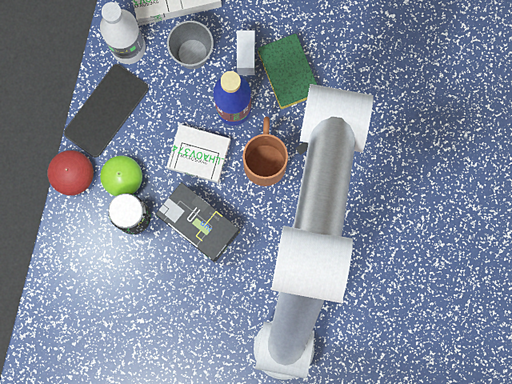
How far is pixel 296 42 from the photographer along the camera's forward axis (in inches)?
77.00

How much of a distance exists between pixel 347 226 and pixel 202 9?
44.8 cm

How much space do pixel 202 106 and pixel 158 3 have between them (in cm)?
19.0

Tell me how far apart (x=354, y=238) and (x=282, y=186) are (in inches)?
5.88

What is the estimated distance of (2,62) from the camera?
293.5 cm

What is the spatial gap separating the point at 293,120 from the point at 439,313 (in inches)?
16.11

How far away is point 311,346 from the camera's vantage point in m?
1.804

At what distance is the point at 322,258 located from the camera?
4.295ft

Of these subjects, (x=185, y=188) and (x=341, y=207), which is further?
(x=185, y=188)

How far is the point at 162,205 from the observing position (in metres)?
1.878

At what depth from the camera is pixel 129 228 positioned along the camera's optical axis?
1.850m

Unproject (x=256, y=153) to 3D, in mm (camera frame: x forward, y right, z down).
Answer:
(1960, 1, -66)

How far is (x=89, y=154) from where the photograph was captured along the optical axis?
6.424 feet

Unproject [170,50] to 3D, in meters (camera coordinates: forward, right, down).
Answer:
(1.907, -0.142, -0.235)

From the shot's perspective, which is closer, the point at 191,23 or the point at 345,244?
the point at 345,244

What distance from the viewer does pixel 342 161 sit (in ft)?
4.643
